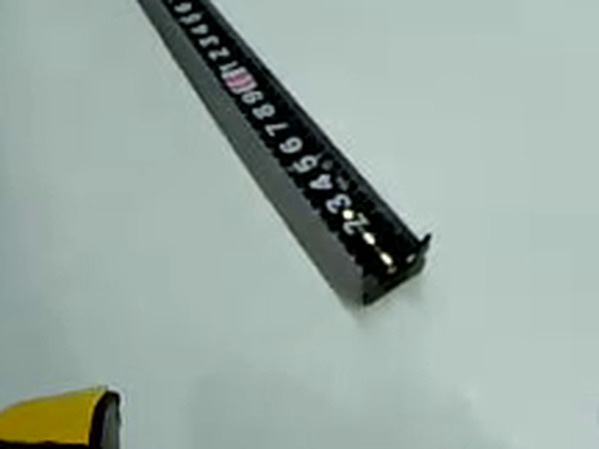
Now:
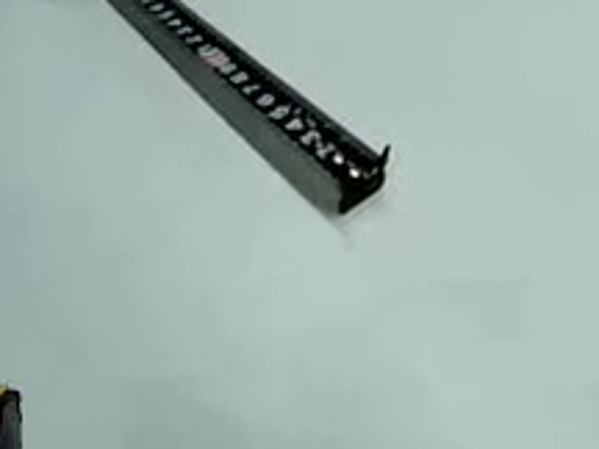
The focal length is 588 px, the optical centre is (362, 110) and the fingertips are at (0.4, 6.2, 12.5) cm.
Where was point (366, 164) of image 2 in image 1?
[401, 248]
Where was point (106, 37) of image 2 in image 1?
[129, 37]
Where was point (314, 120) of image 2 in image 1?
[346, 180]
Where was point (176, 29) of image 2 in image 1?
[200, 38]
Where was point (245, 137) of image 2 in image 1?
[264, 191]
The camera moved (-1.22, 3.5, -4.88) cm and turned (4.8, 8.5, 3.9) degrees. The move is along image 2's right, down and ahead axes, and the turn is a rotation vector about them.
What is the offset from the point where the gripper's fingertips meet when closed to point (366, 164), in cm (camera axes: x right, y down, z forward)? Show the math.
Match in image 1: (401, 248)
Lens distortion: small
With the camera's turn undone = (401, 248) rotated by (-4.8, -8.5, -3.9) degrees = (325, 301)
Shift in y = 301 - 164 = 137 px
Pixels from centre = 301 - 110 = 191 px
Depth = (focal length * move down - pixels from centre * move ahead) / shift = (588 * 3.5 - 191 * (-4.88)) / 137 = (2058 - (-932.08)) / 137 = 2990.08 / 137 = 21.8 cm
Right of the camera = (x - centre x) * depth / focal length = (366 - 362) * 21.8 / 588 = 0.1 cm
Down from the camera = (y - centre y) * depth / focal length = (164 - 110) * 21.8 / 588 = 2.0 cm
Offset = (right, down, depth) - fingertips = (0.1, 2.0, 21.8) - (0.4, 6.2, 12.5) = (-0.3, -4.2, 9.3) cm
Is that point where the fingertips would close? no
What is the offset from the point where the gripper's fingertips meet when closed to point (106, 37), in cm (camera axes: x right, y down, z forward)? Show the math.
Match in image 1: (129, 37)
Lens distortion: significant, but it mostly cancels in the depth
With the camera's turn undone = (129, 37) rotated by (-4.8, -8.5, -3.9) degrees = (20, 103)
Shift in x = 20 - 106 = -86 px
Pixels from centre = 20 - 362 = -342 px
Depth = (focal length * move right - pixels from centre * move ahead) / shift = (588 * (-1.22) - (-342) * (-4.88)) / (-86) = (-717.36 - 1668.96) / (-86) = -2386.32 / (-86) = 27.7 cm
Right of the camera: about -13.0 cm
Down from the camera: about -3.7 cm
Offset = (right, down, depth) - fingertips = (-13.0, -3.7, 27.7) - (0.4, 6.2, 12.5) = (-13.4, -9.9, 15.2) cm
Is that point where the fingertips would close? no
